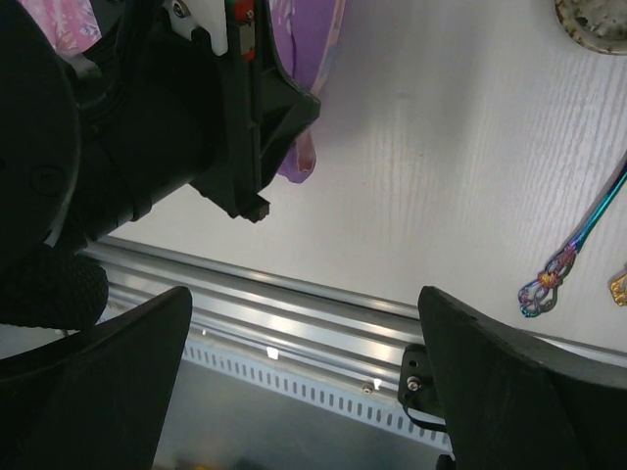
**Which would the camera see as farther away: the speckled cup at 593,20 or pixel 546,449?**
the speckled cup at 593,20

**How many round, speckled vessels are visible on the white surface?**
There is one round, speckled vessel visible.

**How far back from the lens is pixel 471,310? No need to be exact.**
12 centimeters

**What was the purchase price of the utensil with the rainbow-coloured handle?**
The price of the utensil cannot be determined from the photo.

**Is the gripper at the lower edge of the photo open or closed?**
Open

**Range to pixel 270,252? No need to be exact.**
37 centimeters

